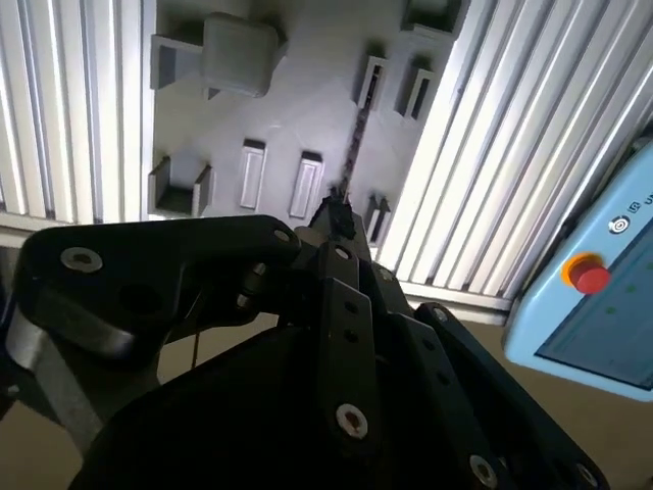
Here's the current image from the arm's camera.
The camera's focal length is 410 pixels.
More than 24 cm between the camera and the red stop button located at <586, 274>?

yes

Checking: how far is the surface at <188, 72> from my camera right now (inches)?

11.5 in

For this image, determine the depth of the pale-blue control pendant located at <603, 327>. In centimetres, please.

40.3 cm

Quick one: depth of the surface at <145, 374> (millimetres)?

69 mm

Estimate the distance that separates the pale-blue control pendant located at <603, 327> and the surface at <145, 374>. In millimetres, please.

461 mm

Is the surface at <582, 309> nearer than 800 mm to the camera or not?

yes

